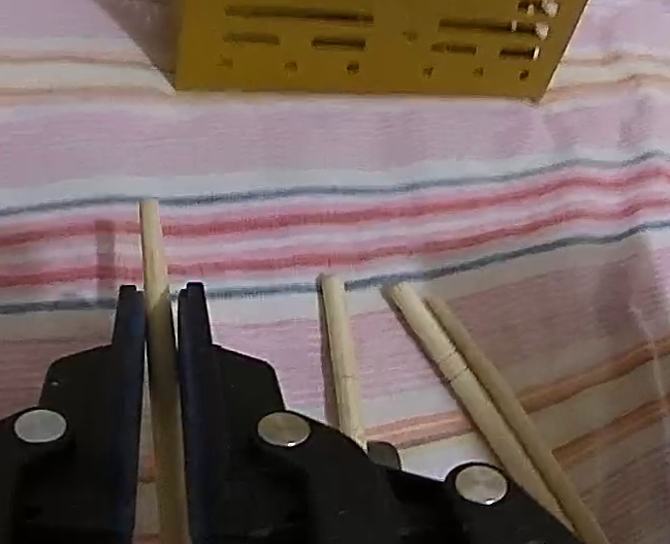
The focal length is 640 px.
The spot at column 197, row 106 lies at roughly 197 mm from the camera.
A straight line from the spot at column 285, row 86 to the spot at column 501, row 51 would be 84 mm long.
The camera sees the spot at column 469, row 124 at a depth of 227 mm.
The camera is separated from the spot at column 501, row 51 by 226 mm.
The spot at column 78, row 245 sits 160 mm from the camera.
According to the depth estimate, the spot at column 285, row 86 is 213 mm from the camera.
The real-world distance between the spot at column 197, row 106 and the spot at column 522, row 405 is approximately 136 mm.
